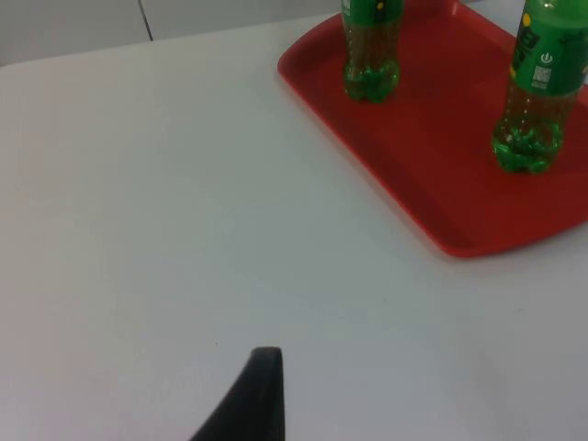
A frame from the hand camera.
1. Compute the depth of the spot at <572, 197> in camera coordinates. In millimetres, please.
510 mm.
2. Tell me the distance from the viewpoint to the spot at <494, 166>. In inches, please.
21.3 in.
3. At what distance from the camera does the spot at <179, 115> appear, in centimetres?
62.7 cm.
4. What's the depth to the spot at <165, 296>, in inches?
18.7 in.
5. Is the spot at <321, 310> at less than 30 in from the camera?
Yep.
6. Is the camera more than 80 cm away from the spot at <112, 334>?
Nope.
